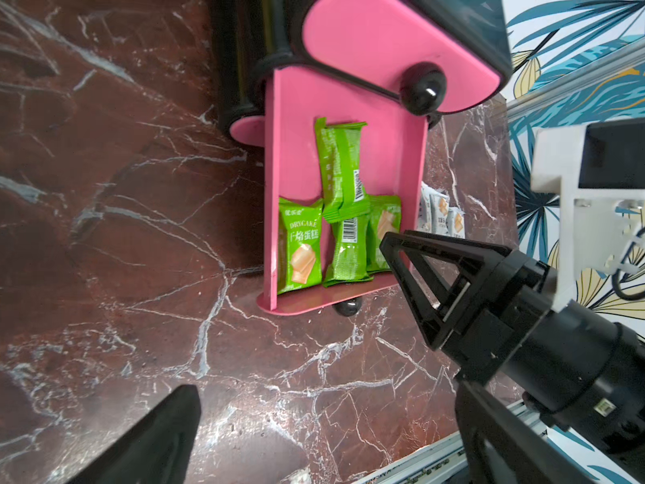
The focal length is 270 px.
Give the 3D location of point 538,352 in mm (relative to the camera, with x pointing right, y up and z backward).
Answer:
(116, -55, -142)

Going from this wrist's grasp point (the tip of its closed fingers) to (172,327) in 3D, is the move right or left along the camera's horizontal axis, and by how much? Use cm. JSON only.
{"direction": "left", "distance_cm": 11.8}

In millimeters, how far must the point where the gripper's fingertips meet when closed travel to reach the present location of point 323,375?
210

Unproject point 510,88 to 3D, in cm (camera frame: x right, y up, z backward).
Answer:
(49.9, 38.1, -70.5)

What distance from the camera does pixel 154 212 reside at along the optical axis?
214mm

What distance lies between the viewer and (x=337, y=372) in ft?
0.98

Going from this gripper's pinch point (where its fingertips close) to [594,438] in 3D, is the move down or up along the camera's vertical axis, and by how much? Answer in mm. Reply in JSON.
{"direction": "down", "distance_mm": 43}

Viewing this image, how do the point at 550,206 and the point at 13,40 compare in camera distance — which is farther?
the point at 550,206

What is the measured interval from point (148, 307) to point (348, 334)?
201mm

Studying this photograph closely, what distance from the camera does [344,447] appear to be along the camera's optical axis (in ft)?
0.96

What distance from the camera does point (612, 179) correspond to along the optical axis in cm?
12.5

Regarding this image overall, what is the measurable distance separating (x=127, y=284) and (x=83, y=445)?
97mm

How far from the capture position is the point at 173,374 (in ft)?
0.69

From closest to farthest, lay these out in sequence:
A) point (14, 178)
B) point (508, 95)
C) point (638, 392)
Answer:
point (638, 392), point (14, 178), point (508, 95)

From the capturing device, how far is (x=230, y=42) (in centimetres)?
21.9

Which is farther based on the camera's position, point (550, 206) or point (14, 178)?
point (550, 206)

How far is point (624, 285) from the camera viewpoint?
55.0cm

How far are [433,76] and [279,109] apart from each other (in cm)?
10.1

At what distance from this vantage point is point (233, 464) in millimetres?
226

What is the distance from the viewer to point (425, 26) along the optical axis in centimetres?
14.5

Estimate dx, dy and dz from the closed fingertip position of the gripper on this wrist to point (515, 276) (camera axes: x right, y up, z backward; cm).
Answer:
(10.6, 3.2, -5.3)

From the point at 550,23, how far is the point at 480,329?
0.72 m

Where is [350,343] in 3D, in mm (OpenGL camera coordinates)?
(33, -110, -315)

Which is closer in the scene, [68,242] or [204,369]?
[68,242]

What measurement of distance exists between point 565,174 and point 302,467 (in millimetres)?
304

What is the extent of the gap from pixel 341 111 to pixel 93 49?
7.62 inches

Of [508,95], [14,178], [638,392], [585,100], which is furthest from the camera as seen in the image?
[508,95]
